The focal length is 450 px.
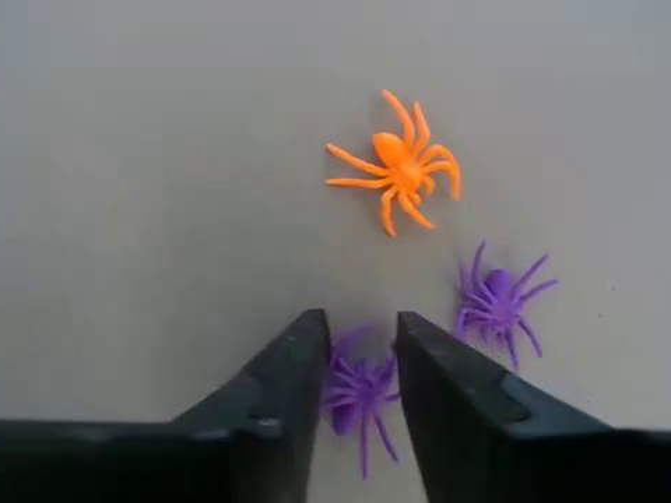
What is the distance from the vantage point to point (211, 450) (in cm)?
3.5

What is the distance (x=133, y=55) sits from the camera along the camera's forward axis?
9.1 cm

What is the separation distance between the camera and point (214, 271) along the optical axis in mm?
98

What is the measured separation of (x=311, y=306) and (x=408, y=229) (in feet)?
0.098

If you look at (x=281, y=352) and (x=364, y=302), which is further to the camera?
(x=364, y=302)

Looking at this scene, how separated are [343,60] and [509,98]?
4.3cm

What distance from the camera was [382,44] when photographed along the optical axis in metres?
0.106

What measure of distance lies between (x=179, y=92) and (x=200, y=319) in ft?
0.161

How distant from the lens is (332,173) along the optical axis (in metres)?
0.104

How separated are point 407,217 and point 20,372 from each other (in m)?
0.092

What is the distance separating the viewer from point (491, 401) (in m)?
0.065

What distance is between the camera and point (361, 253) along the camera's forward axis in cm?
10.8

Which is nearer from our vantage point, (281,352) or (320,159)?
(281,352)

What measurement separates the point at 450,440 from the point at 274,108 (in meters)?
0.075

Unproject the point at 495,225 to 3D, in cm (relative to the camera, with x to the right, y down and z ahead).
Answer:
(4.0, -0.6, 11.7)

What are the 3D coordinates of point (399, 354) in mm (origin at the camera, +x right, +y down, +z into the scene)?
(14, 22, 100)

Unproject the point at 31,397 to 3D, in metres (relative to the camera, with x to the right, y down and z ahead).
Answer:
(-0.064, 0.031, 0.089)

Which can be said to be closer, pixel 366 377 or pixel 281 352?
pixel 281 352

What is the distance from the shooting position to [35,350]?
3.50 inches

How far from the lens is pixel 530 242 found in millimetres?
120

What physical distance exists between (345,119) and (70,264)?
68 millimetres
